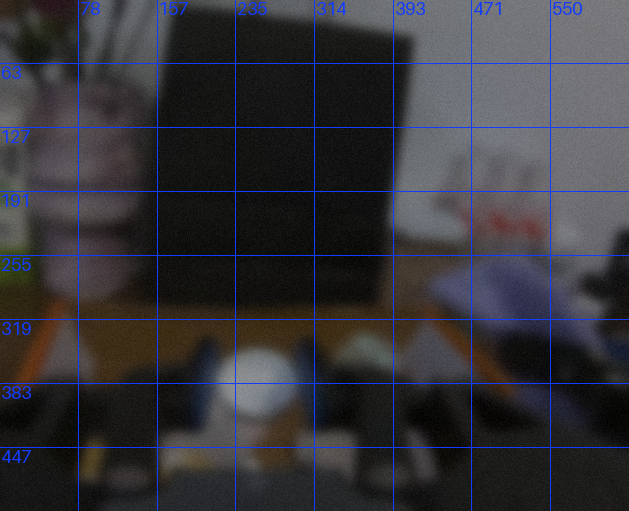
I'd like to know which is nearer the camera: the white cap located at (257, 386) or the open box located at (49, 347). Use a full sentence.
Of the white cap located at (257, 386) and the open box located at (49, 347), the camera is closer to the white cap.
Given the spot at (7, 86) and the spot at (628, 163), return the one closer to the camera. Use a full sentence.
For the spot at (7, 86) versus the spot at (628, 163), closer to the camera is the spot at (7, 86).
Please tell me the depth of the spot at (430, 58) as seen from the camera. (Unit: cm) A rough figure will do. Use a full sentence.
From where the picture was taken, the spot at (430, 58) is about 54 centimeters away.
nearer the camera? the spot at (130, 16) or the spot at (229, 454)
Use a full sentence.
Looking at the spot at (130, 16) and the spot at (229, 454), the camera sits closer to the spot at (229, 454).
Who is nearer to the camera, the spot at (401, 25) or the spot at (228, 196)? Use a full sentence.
Between the spot at (228, 196) and the spot at (401, 25), the nearer to the camera turns out to be the spot at (228, 196).
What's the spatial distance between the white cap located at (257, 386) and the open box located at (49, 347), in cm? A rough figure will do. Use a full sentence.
The segment joining the white cap located at (257, 386) and the open box located at (49, 347) has a length of 20 centimeters.
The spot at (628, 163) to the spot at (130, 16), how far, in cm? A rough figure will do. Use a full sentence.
From the spot at (628, 163) to the spot at (130, 16) it is 86 centimeters.
